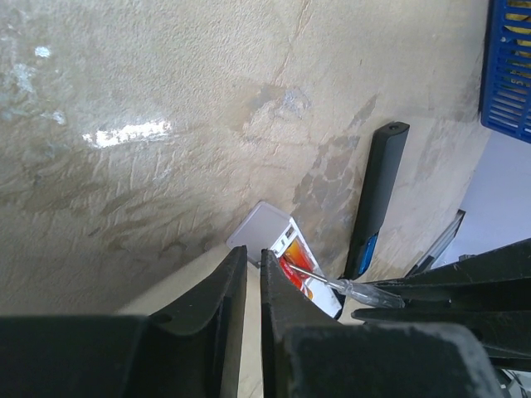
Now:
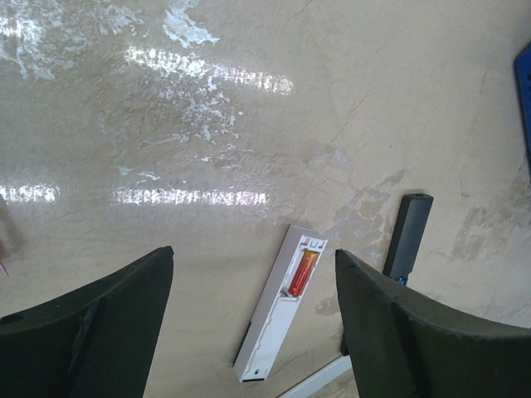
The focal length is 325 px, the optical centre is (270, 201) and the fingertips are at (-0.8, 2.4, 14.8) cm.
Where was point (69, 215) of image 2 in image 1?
out of view
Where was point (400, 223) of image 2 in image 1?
[373, 171]
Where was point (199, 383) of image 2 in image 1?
out of view
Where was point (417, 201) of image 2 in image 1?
[394, 138]
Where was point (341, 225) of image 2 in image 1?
[303, 205]
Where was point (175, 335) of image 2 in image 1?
out of view
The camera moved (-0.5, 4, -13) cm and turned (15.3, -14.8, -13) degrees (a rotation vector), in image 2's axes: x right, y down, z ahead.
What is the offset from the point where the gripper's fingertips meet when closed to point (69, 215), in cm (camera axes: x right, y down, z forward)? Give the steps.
In image 1: out of view, so can't triangulate
Depth by eye ≈ 19.9 cm
Right of the camera ≈ -12.5 cm
Down from the camera ≈ 0.8 cm
Offset = (right, down, depth) − fingertips = (-12.5, 0.8, 19.9) − (-0.8, 2.4, 14.8) = (-11.7, -1.6, 5.1) cm
Between the fingers? no
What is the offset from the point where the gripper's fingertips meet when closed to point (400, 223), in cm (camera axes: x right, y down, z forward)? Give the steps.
In image 1: (373, 171)
Lens distortion: small
Corrected for the turn = (373, 171) rotated by (-15.3, 14.8, 13) degrees = (474, 299)
Parallax in y = 299 − 223 = 76 px
Pixels from centre = 299 − 201 = 98 px
Depth = (focal length × move down − pixels from centre × move ahead) ÷ parallax = (325 × 4 − 98 × (-13)) ÷ 76 = (1300 − (-1274)) ÷ 76 = 2574 ÷ 76 = 33.9 cm
Right of the camera = (x − centre x) × depth ÷ focal length = (400 − 270) × 33.9 ÷ 325 = 13.6 cm
Down from the camera = (y − centre y) × depth ÷ focal length = (223 − 201) × 33.9 ÷ 325 = 2.3 cm
Offset = (right, down, depth) − fingertips = (13.6, 2.3, 33.9) − (-0.8, 2.4, 14.8) = (14.4, -0.1, 19.1) cm
Between the fingers? no
